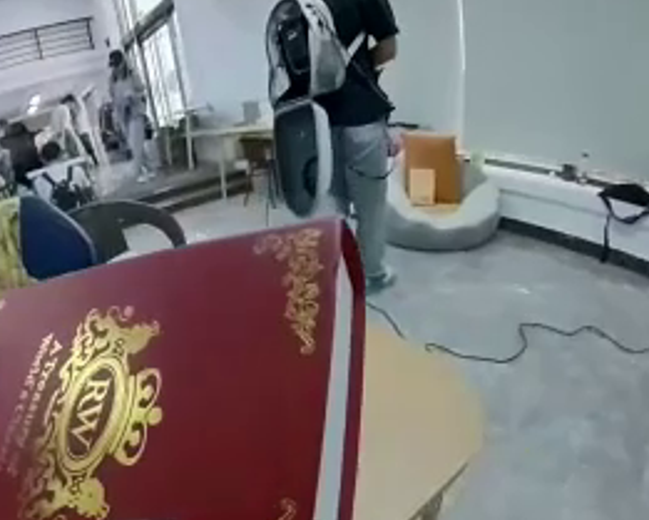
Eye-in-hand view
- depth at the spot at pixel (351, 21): 1739 millimetres
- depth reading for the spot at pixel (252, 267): 144 millimetres
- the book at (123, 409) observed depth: 117 millimetres
